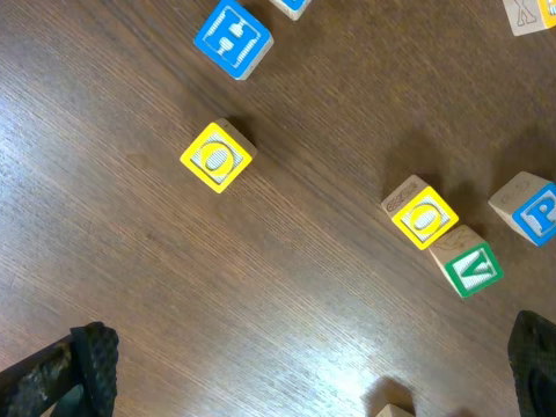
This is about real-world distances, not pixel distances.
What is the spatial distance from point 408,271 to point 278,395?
0.15 m

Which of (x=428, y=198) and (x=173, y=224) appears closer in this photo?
(x=428, y=198)

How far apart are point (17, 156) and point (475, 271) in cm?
30.3

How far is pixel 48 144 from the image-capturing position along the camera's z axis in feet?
0.82

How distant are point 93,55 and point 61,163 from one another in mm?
73

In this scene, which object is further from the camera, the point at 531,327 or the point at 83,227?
the point at 83,227

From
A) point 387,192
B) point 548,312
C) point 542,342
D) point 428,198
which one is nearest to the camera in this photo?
point 542,342

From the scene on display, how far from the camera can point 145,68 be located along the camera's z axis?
232mm

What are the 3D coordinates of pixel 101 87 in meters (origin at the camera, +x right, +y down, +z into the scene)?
(-0.108, -0.074, 0.237)

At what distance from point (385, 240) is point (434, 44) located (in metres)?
0.13

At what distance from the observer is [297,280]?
0.27m

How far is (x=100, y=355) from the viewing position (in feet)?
0.27

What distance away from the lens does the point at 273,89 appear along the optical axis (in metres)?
0.23

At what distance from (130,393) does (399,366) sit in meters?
0.22

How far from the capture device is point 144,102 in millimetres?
238

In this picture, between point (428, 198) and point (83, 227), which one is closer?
point (428, 198)

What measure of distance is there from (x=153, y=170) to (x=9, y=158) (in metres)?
0.09

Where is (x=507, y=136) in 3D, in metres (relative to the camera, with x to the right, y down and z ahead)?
(0.148, -0.046, 0.231)

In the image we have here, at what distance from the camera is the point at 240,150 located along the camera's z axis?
0.21 m

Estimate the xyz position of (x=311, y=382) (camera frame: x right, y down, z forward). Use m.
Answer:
(0.027, 0.139, 0.298)

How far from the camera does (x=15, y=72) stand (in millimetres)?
237

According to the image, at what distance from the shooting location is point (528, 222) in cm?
21.7

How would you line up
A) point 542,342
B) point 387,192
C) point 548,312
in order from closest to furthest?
point 542,342
point 387,192
point 548,312
